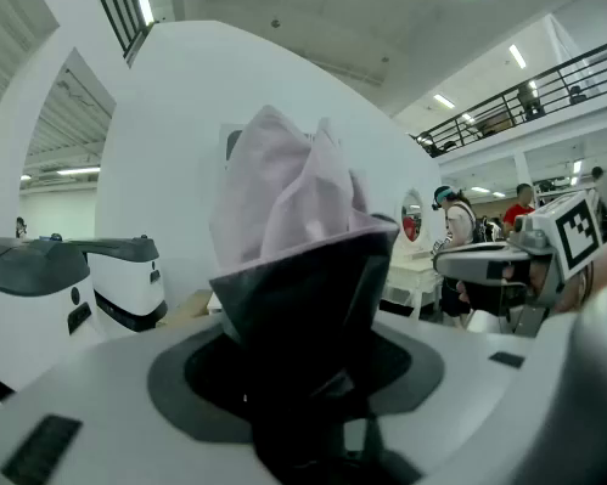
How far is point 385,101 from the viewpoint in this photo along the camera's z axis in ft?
12.228

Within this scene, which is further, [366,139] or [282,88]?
[366,139]

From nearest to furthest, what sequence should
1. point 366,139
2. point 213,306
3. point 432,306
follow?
point 213,306
point 366,139
point 432,306

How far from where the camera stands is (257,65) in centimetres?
130.3

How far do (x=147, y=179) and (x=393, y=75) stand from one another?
5.962 meters

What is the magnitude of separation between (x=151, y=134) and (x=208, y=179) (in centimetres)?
66.1

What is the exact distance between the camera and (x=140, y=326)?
734mm

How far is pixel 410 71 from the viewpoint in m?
3.180

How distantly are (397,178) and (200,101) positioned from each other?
2170 millimetres

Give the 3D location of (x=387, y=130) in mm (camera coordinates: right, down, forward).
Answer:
(1040, -1323, 1872)

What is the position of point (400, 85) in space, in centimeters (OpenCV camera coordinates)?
(273.6, -413.5, 359.2)

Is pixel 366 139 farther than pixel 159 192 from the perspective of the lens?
Yes

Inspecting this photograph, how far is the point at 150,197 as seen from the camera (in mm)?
1104

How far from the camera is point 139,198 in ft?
3.522

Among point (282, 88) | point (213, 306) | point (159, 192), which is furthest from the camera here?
point (282, 88)

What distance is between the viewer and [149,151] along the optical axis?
3.489 feet

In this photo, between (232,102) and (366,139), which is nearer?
(232,102)

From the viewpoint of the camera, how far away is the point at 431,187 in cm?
216.2

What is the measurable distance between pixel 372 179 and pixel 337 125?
2.175 ft

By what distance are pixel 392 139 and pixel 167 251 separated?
2.581 m

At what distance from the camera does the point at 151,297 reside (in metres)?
0.818

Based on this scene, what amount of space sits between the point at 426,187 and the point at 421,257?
3.278 ft

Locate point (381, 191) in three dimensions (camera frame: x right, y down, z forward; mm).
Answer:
(831, -525, 1820)
